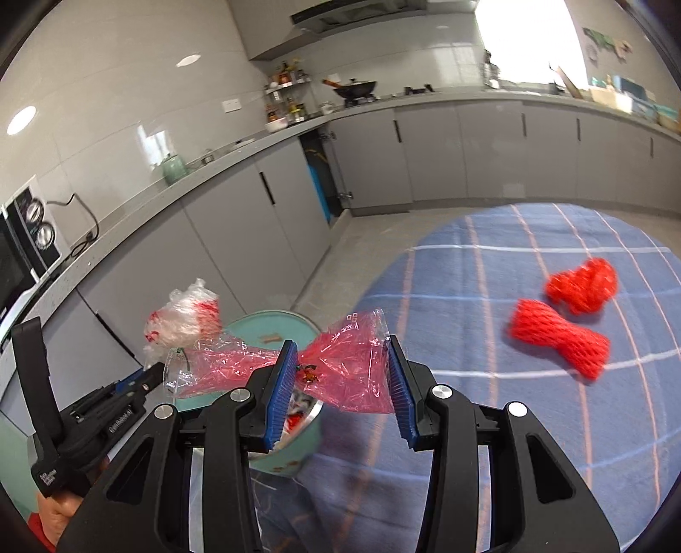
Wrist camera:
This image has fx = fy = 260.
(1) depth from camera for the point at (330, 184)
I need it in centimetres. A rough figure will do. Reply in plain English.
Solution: That's 181 cm.
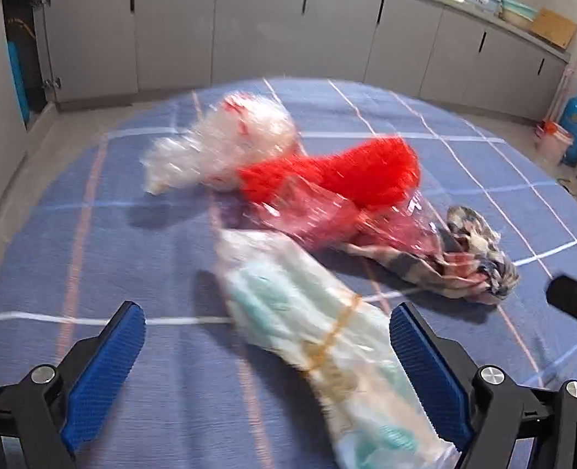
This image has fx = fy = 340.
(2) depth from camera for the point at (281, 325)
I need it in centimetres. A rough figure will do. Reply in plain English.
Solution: That's 15 cm.
